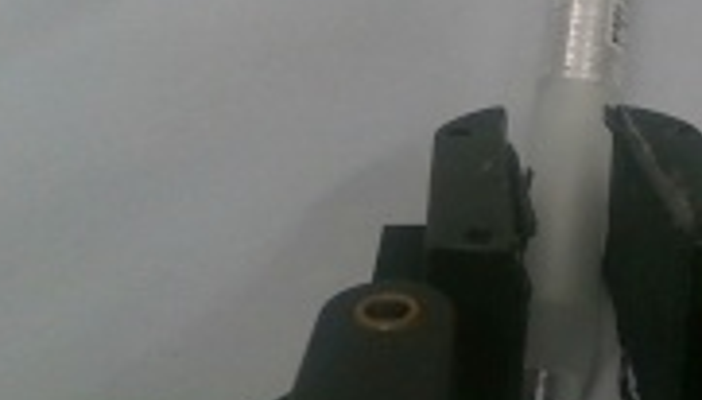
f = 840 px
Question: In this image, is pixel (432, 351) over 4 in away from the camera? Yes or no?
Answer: no

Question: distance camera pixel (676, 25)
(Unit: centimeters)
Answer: It's 12.2 cm away.

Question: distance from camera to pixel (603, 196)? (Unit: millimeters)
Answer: It's 95 mm away.

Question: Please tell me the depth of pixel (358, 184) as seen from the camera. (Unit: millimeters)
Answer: Roughly 117 mm.

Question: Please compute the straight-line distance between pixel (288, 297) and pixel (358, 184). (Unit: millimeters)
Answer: ~18 mm

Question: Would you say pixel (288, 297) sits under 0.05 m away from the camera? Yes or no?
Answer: no

